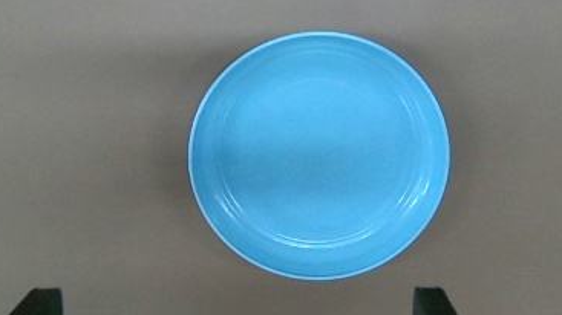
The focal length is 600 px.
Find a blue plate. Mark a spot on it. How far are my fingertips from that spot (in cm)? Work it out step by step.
Where the fingertips would meet: at (240, 301), depth ≈ 16.4 cm
Blue plate: at (319, 150), depth ≈ 46.9 cm
Forward = object depth - fingertip depth = 46.9 - 16.4 = 30.5 cm
Right of the fingertips ≈ 4.3 cm
Down from the fingertips ≈ -0.4 cm
Total distance = √(forward² + right² + down²) = √(30.5² + 4.3² + (-0.4)²) = 30.8 cm
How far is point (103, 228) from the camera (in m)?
0.489
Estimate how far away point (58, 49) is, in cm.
46.2
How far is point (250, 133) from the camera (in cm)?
46.6
